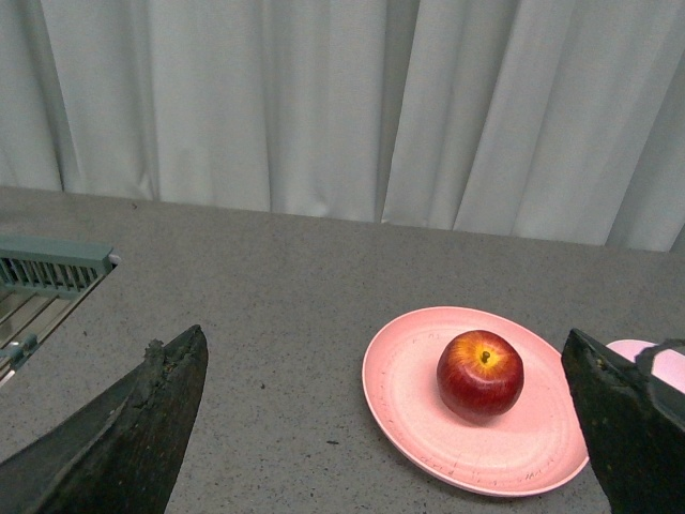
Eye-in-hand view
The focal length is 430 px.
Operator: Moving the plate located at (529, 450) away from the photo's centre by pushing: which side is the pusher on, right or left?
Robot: left
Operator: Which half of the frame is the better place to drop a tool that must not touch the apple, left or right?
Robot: left
